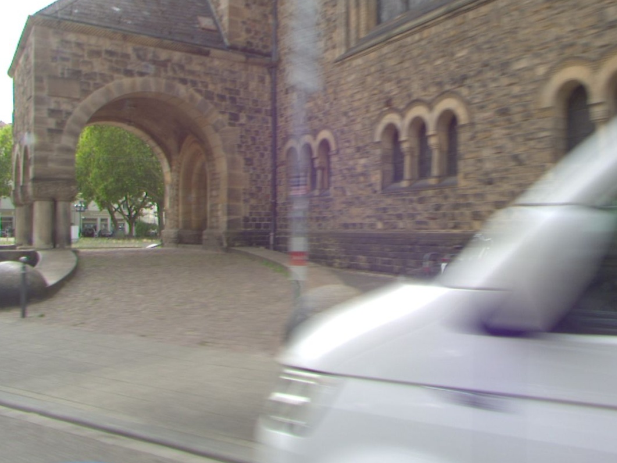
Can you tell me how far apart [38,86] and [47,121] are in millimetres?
908

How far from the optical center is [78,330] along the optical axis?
8.59m

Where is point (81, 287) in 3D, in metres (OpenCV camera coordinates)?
(-4.45, 1.07, 12.08)

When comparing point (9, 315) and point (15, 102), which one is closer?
point (9, 315)

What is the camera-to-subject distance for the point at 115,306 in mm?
10315

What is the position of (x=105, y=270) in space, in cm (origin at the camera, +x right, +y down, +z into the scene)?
(-473, 89, 1427)

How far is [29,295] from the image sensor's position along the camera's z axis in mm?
10868

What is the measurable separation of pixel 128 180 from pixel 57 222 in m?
51.4

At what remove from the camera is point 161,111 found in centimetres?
2097

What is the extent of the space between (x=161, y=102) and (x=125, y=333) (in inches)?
520

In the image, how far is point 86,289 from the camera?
11.9 m

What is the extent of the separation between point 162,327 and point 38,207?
9806 millimetres

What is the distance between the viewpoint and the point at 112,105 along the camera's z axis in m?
20.7

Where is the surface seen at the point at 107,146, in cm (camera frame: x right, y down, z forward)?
(-2155, -886, 6542)

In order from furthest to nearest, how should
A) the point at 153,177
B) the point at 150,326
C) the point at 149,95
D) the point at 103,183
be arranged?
the point at 153,177, the point at 103,183, the point at 149,95, the point at 150,326

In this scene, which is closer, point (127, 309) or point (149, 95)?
point (127, 309)

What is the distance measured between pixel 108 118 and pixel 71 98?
21.0 ft

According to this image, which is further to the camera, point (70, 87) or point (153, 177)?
point (153, 177)

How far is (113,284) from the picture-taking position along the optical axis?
40.7 ft

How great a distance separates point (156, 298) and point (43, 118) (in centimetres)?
827

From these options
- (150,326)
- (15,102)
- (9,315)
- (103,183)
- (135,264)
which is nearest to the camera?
(150,326)

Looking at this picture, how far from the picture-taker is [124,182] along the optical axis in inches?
2637

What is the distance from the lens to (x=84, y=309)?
1019cm
